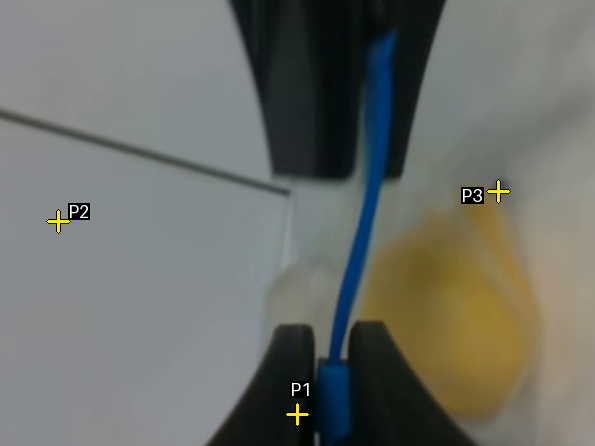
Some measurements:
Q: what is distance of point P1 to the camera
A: 9.1 cm or so.
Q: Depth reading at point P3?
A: I'd say 30.3 cm.
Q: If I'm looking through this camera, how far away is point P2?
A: That's 44.3 cm.
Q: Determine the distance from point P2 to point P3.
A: ~27.9 cm
